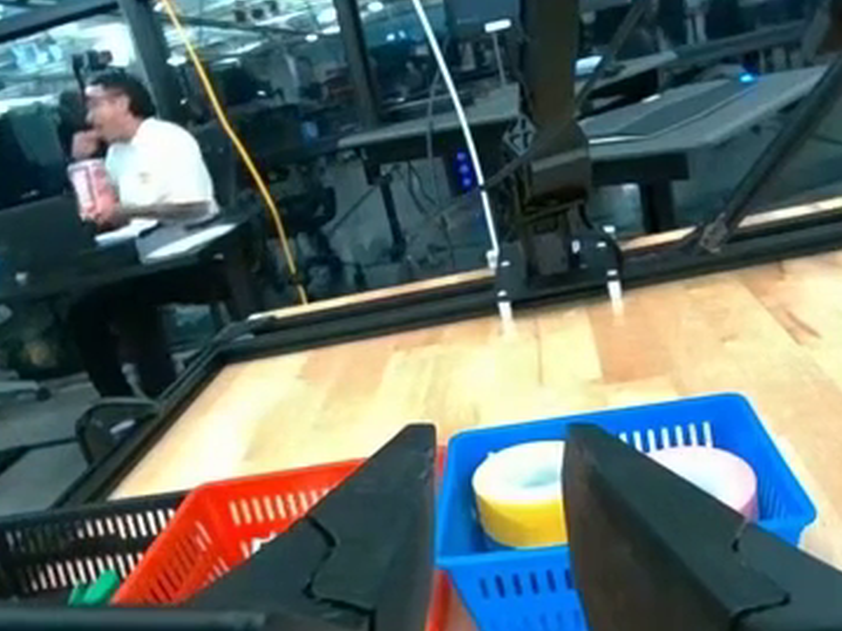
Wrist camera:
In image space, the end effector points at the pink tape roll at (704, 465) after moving down.
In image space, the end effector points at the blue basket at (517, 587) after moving down.
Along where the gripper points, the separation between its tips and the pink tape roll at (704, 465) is 204 millimetres.
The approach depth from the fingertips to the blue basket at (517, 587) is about 161 millimetres.
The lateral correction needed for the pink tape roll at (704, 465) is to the right.
